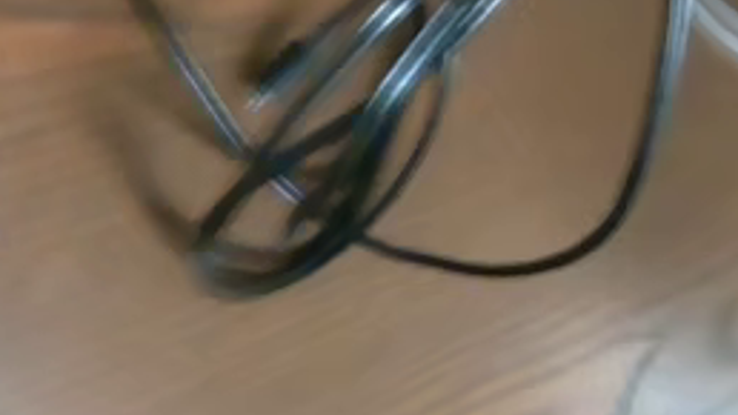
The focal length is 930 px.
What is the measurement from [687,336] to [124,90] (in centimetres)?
32.0

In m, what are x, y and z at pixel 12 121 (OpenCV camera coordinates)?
(-0.096, -0.023, 0.246)

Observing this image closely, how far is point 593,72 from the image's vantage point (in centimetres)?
40.9

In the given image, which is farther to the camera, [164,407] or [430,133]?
[430,133]

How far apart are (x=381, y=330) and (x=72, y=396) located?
0.117 metres

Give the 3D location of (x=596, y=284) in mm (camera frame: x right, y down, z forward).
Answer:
(100, 34, 418)

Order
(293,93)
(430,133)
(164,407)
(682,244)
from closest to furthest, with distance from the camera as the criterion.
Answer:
(164,407) → (293,93) → (430,133) → (682,244)

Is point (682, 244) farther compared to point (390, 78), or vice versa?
point (682, 244)

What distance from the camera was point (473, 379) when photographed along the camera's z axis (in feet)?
1.211

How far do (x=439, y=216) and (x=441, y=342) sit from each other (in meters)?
0.048

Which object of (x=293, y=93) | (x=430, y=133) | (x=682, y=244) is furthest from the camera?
(x=682, y=244)

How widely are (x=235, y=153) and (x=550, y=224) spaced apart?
0.520 ft

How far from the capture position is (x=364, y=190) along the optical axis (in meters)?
0.321

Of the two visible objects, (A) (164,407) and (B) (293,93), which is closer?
(A) (164,407)

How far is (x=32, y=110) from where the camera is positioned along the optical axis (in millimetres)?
249

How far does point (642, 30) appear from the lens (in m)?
0.432

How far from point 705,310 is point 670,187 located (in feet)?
0.235

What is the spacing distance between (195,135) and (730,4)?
1.040 ft

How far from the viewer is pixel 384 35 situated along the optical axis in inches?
12.96

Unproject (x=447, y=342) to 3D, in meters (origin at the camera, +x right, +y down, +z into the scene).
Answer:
(0.029, 0.052, 0.358)

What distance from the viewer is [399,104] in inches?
12.62

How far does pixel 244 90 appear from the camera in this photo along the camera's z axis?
29.4 cm

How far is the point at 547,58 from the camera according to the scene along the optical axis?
389mm
